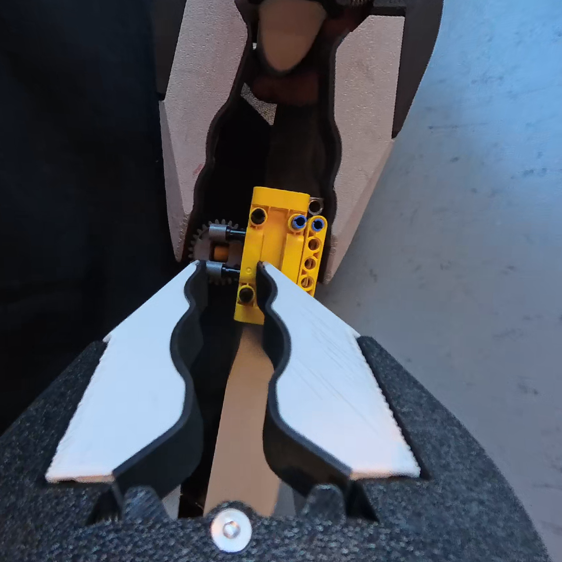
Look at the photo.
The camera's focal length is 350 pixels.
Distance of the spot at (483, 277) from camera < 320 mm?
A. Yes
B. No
A
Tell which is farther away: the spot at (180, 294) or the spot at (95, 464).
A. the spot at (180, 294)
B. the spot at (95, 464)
A
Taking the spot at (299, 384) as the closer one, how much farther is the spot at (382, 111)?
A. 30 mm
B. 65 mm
B
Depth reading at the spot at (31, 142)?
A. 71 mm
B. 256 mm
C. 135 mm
C
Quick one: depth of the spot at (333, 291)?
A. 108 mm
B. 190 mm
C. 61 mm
B
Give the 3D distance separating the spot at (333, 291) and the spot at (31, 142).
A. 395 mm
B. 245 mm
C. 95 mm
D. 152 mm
D
